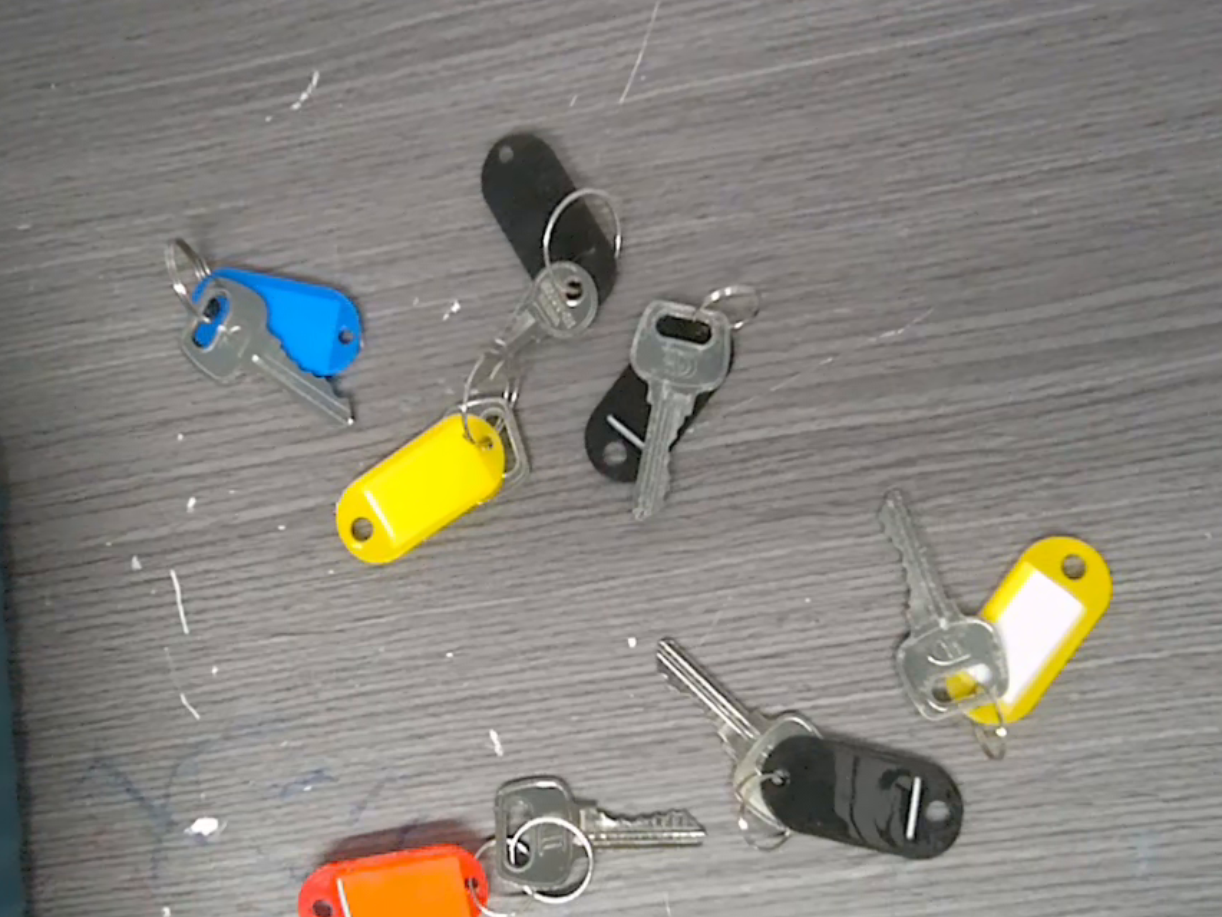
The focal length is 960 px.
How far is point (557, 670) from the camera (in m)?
0.25
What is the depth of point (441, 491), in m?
0.25
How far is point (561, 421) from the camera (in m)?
0.26
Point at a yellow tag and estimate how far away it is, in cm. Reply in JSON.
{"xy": [448, 467], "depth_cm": 25.0}
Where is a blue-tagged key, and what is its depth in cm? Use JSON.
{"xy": [313, 317], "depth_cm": 26.2}
